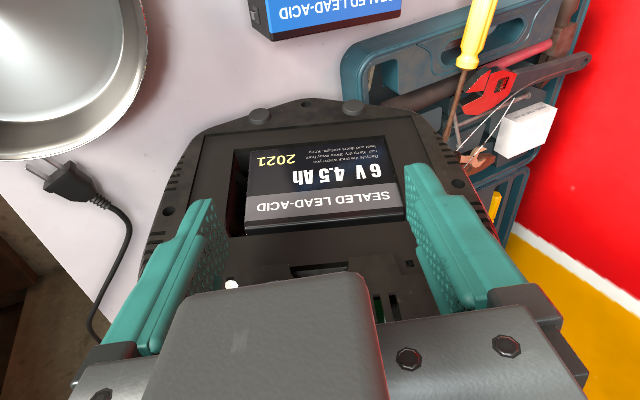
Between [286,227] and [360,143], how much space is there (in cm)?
8.4

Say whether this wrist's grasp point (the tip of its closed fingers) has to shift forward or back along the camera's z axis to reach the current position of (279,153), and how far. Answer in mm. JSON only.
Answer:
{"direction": "forward", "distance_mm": 84}

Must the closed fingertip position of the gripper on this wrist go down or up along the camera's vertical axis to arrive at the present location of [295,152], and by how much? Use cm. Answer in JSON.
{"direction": "up", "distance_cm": 3.7}

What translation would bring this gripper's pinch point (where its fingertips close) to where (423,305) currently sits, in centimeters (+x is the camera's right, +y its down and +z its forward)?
(5.2, 4.6, 0.3)

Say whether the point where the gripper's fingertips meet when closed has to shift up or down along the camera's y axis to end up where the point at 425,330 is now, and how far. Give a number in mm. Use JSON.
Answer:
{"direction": "down", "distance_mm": 23}

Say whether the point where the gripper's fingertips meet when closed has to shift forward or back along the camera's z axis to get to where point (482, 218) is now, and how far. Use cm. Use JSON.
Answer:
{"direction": "forward", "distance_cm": 3.3}

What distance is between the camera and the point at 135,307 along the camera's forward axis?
0.102 metres

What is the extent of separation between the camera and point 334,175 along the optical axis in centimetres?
22.5

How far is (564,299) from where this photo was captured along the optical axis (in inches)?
20.24

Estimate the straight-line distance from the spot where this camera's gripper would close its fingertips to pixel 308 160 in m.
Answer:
0.083

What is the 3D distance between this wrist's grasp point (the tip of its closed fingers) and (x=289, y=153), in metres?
0.093

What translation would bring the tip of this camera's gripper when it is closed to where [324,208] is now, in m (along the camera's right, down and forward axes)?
(0.006, 0.002, 0.050)

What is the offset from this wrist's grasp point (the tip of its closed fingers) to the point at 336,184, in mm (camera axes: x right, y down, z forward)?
(14, -13, 62)

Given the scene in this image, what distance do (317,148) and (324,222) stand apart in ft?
0.210

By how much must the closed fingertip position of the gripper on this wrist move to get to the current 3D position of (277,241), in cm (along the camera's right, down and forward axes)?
(-2.0, 2.0, 3.4)

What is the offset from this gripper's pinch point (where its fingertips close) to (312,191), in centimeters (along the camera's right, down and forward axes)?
(-0.1, -0.9, 5.9)

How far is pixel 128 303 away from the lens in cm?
10.4

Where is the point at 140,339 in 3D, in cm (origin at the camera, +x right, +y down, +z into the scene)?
(-4.8, 3.7, 9.2)

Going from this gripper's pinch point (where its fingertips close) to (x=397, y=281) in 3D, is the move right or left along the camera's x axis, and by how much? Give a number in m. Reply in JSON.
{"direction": "right", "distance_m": 0.042}

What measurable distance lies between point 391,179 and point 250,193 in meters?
0.091
